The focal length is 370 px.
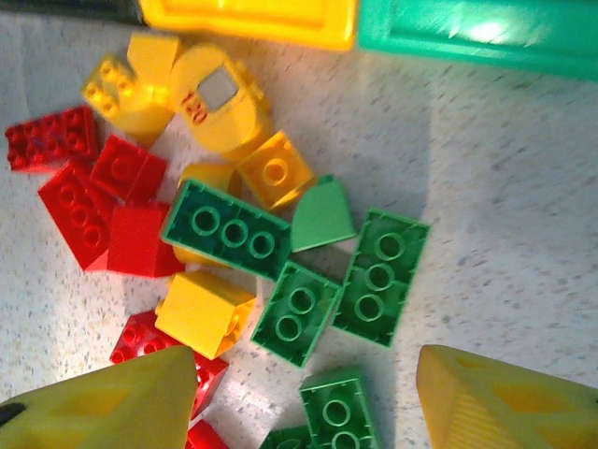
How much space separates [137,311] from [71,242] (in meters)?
0.059

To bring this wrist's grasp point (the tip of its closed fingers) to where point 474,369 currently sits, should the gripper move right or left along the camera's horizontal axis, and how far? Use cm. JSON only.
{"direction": "right", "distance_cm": 3.5}

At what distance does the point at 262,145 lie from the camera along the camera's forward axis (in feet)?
0.681

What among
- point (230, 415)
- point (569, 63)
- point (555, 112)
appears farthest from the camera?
point (230, 415)

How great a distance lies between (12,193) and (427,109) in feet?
0.951

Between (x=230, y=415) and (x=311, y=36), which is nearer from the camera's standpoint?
(x=311, y=36)

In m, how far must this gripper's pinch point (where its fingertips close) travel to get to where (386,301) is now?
0.099

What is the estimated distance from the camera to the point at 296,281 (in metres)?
0.196

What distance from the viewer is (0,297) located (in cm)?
26.3

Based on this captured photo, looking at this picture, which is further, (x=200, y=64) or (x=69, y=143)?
(x=69, y=143)

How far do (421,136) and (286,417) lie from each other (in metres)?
0.177

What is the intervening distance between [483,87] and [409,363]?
6.04 inches

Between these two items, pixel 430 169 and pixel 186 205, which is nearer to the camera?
pixel 186 205

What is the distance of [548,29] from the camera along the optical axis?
0.501ft

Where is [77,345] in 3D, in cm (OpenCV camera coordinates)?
(-15.2, 8.0, 24.6)

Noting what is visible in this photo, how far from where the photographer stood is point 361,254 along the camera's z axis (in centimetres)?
18.9

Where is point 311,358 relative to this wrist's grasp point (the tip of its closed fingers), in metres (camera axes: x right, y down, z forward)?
(0.005, 0.040, 0.116)

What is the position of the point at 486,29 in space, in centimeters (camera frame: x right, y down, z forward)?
(8.1, -8.7, 15.8)

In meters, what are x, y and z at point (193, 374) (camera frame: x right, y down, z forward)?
(-0.027, 0.037, 0.092)

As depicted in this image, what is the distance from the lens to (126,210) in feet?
0.670

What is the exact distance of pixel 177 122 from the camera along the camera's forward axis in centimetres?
23.6

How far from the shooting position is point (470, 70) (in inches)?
7.72

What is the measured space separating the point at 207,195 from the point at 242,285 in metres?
0.065

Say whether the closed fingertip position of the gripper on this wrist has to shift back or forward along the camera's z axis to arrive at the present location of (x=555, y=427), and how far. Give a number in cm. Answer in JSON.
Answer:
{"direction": "back", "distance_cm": 3.6}

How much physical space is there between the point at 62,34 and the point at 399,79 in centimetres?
24.0

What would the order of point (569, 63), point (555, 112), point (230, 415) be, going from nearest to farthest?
point (569, 63) < point (555, 112) < point (230, 415)

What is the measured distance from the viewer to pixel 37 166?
0.237 meters
